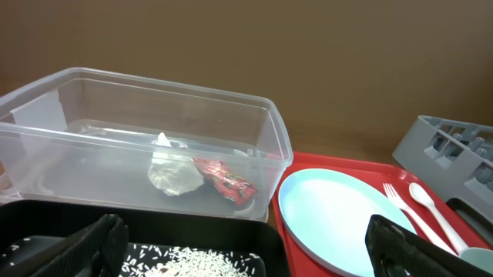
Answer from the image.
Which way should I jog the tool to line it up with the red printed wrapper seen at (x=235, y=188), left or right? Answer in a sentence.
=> To line up with the red printed wrapper seen at (x=235, y=188), the gripper must shift left.
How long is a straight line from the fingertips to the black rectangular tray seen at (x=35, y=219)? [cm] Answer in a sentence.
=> From the fingertips, the distance to the black rectangular tray seen at (x=35, y=219) comes to 26 centimeters.
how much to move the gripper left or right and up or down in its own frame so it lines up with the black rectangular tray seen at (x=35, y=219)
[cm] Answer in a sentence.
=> To line the gripper up with the black rectangular tray seen at (x=35, y=219) in its own frame, it should move 21 centimeters to the left and 10 centimeters down.
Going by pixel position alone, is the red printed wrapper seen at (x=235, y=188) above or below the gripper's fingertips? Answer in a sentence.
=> The red printed wrapper seen at (x=235, y=188) appears above the gripper's fingertips in the image.
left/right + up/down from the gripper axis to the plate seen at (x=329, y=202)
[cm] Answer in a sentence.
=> Aligning the claw with the plate seen at (x=329, y=202) in the tool frame takes 12 centimeters to the right and 18 centimeters down.
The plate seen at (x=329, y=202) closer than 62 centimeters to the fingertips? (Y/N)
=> Y
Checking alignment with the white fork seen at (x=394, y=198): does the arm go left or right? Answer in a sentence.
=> From the hand's current position, the white fork seen at (x=394, y=198) is to the right.
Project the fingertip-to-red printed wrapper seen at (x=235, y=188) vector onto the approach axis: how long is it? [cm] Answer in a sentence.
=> The approach depth from the fingertips to the red printed wrapper seen at (x=235, y=188) is about 16 centimeters.
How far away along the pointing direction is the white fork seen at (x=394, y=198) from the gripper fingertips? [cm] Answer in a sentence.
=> The gripper's remaining advance to be level with the white fork seen at (x=394, y=198) is 25 centimeters.
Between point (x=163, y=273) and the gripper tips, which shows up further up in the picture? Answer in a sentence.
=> The gripper tips are further up in the picture.
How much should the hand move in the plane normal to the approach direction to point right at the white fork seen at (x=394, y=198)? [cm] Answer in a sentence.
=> The alignment correction needed for the white fork seen at (x=394, y=198) in the gripper's own frame is 24 centimeters to the right and 19 centimeters down.
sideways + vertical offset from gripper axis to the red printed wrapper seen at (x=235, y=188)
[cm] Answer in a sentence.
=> The alignment correction needed for the red printed wrapper seen at (x=235, y=188) in the gripper's frame is 1 centimeter to the left and 10 centimeters down.
